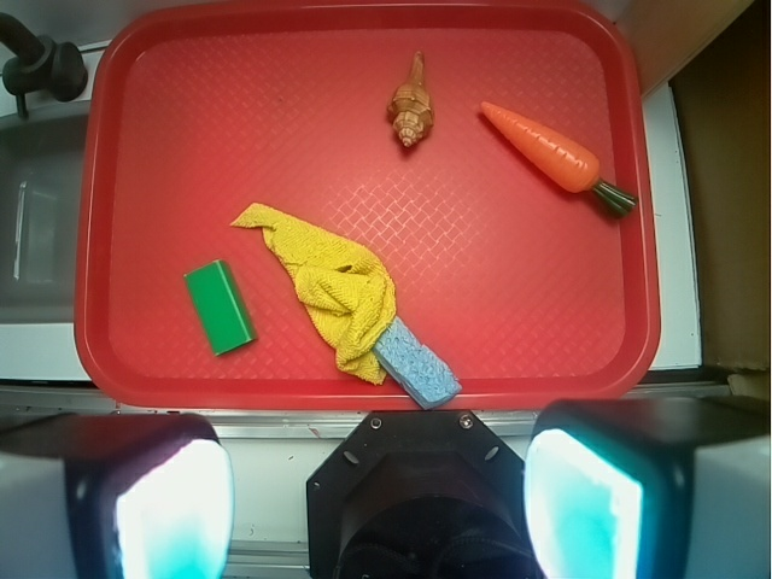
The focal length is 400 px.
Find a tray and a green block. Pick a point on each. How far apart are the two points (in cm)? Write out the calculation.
Tray: at (110, 180), depth ≈ 28.7 cm
Green block: at (218, 309), depth ≈ 27.1 cm
Offset in the image plane ≈ 13.2 cm
Depth offset = 28.7 − 27.1 = 1.6 cm
Straight-line distance = √(offset in the image plane² + depth offset²) = √(13.2² + 1.6²) = 13.3 cm
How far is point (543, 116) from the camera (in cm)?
28.8
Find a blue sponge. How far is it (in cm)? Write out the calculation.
Position in the image: (420, 369)
Edge pixels: (383, 334), (449, 401)
Span in pixels = √((449 − 383)² + (401 − 334)²) = 94 px
Real span ≈ 5.9 cm
Distance = focal length × real span / span in pixels = 400 × 5.9 / 94 = 25.1 cm
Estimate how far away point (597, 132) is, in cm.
28.5
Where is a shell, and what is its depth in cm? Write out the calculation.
Position in the image: (410, 112)
Edge pixels: (390, 103), (428, 97)
Span in pixels = √((428 − 390)² + (103 − 97)²) = 38 px
Real span ≈ 2.7 cm
Distance = focal length × real span / span in pixels = 400 × 2.7 / 38 = 28.4 cm
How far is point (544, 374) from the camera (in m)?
0.272
